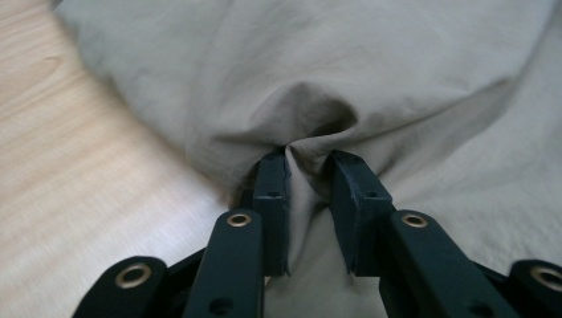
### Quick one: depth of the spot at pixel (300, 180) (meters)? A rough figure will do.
Roughly 0.09 m from the viewpoint.

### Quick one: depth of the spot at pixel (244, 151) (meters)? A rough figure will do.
Roughly 0.09 m from the viewpoint.

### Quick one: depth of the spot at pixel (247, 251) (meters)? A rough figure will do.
Roughly 0.06 m from the viewpoint.

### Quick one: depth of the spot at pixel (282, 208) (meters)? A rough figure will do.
Roughly 0.08 m from the viewpoint.

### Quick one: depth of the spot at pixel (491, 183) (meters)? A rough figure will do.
Roughly 0.10 m from the viewpoint.

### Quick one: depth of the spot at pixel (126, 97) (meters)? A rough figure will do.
Roughly 0.11 m from the viewpoint.

